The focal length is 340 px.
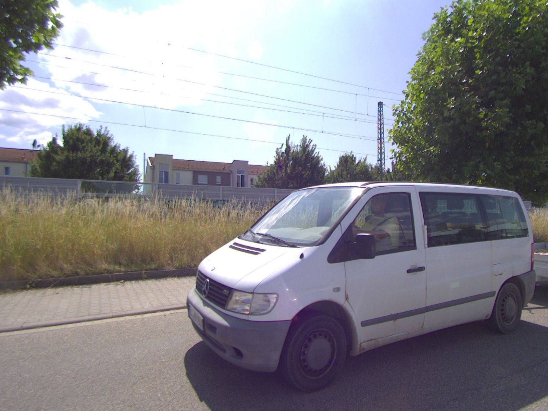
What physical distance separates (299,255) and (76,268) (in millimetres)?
5507

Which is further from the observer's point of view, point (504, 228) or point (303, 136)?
point (303, 136)

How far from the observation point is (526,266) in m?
4.40

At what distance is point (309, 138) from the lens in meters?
35.8

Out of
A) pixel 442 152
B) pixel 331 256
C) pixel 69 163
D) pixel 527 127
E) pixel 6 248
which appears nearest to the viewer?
pixel 331 256

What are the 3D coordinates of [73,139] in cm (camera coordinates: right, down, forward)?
(-1504, -473, 2597)

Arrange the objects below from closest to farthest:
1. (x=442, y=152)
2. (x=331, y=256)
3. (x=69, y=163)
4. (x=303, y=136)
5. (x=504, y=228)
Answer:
(x=331, y=256) → (x=504, y=228) → (x=442, y=152) → (x=69, y=163) → (x=303, y=136)

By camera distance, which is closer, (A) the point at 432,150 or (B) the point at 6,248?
(B) the point at 6,248

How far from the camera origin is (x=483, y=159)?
34.3 ft

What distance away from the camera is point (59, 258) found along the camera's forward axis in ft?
23.0

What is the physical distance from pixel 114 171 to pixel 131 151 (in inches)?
96.9

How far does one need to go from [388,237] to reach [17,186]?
25606 mm

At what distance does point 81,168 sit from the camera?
1017 inches

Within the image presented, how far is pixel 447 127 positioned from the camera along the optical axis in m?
10.7

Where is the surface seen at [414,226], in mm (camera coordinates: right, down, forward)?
(1702, 249, 4025)

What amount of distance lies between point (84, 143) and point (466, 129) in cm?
2602

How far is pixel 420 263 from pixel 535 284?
2561 millimetres

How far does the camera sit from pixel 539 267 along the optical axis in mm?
4648

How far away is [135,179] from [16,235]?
23.4 metres

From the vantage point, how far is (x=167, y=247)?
824 cm

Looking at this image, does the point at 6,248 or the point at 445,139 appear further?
the point at 445,139

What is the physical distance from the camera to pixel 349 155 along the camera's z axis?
129 feet

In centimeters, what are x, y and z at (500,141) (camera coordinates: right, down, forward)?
(752, -203, 1091)
